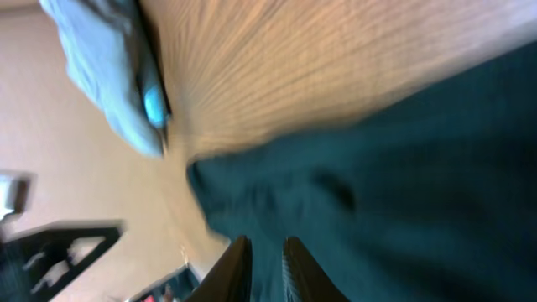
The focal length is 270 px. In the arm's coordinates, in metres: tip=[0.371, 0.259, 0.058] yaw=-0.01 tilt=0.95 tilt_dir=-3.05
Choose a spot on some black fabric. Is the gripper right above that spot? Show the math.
Black fabric: at (399, 191)
Going straight down, the gripper lands at: (392, 176)
Gap right in the picture ≈ 0.005 m
Gap up in the picture ≈ -0.007 m
Picture right, in the arm's axes = (cos(yaw), sin(yaw)) = (cos(-0.01), sin(-0.01)) = (1.000, -0.010)
Picture up, in the arm's axes = (-sin(yaw), cos(yaw)) = (0.010, 1.000)
Move = gap right × picture right + gap up × picture up = 0.005 × (1.000, -0.010) + (-0.007) × (0.010, 1.000) = (0.005, -0.007) m
Goal = tip + move = (0.371, 0.259) + (0.005, -0.007) = (0.376, 0.252) m
Distance to move = √(0.005² + (-0.007)²) = 0.009 m
Lined up (within 0.02 m)? 0.009 < 0.02, so yes
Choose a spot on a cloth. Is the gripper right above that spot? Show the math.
Cloth: at (105, 45)
Going straight down, the gripper lands at: (392, 176)
Gap right in the picture ≈ -0.408 m
Gap up in the picture ≈ 0.018 m
Picture right, in the arm's axes = (cos(yaw), sin(yaw)) = (cos(-0.01), sin(-0.01)) = (1.000, -0.010)
Picture up, in the arm's axes = (-sin(yaw), cos(yaw)) = (0.010, 1.000)
Move = gap right × picture right + gap up × picture up = -0.408 × (1.000, -0.010) + 0.018 × (0.010, 1.000) = (-0.408, 0.022) m
Goal = tip + move = (0.371, 0.259) + (-0.408, 0.022) = (-0.037, 0.281) m
Distance to move = √((-0.408)² + 0.022²) = 0.409 m
Lined up (within 0.02 m)? 0.409 ≥ 0.02, so no
